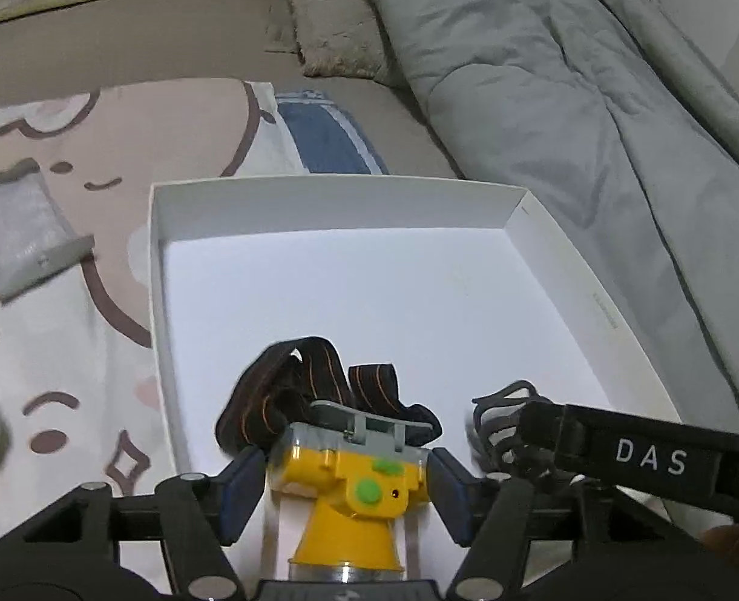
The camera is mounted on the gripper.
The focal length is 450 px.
- From where this photo was taken, how far away is pixel 177,184? (Unit: cm) Tell me briefly.
- I'd estimate 25.6 cm.
- I need the actual distance from pixel 701,230 to pixel 295,568, not the on-screen one. (Unit: cm) Tell me briefly.
- They're about 38.0 cm apart.
- Now determine: pixel 77,373 or pixel 124,201, which is farther from the camera? Tell me briefly.
- My answer is pixel 124,201.
- is pixel 186,378 nearer to camera compared to pixel 701,230
(yes/no)
- yes
- What's the range from the camera to pixel 295,568? (Unit: cm) Tell me briefly.
- About 15.8 cm.
